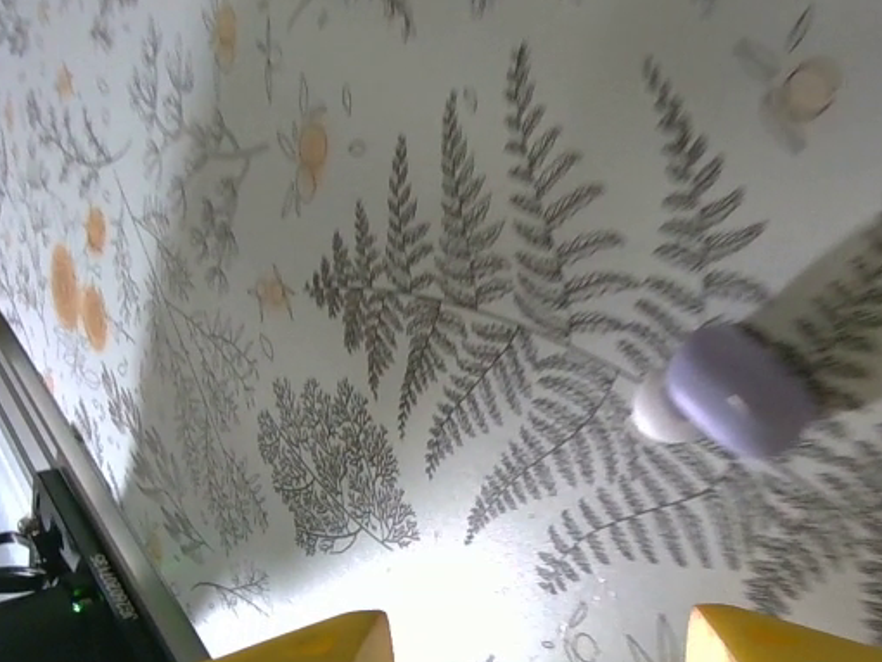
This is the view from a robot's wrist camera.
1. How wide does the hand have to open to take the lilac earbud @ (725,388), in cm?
~2.0 centimeters.
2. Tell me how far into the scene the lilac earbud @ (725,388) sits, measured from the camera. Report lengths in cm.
~9.4 centimeters.
